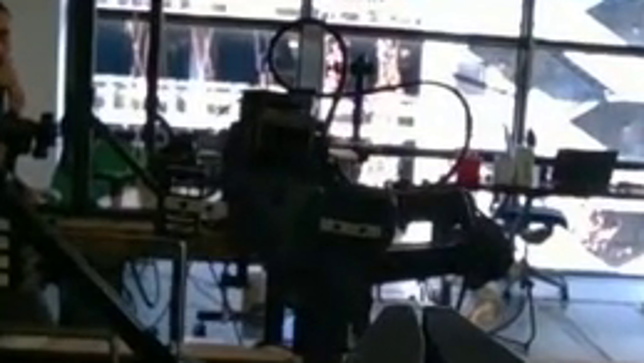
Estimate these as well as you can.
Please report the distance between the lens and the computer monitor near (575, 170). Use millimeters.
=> It's about 4509 millimetres away.
